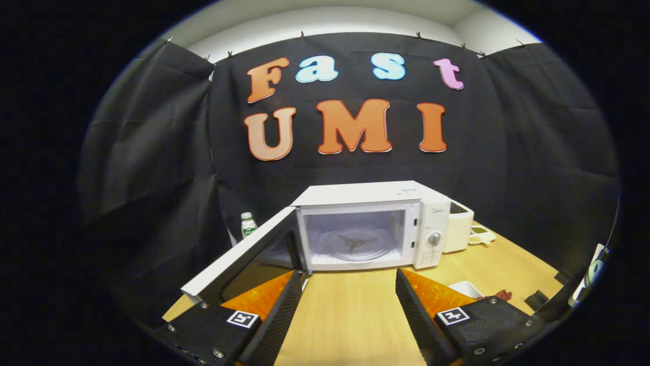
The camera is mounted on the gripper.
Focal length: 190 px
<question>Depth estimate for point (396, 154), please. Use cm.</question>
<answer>84.6</answer>
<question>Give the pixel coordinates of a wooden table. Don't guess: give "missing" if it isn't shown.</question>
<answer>(351, 320)</answer>
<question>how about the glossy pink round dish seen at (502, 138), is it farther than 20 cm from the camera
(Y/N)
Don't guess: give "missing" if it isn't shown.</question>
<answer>missing</answer>
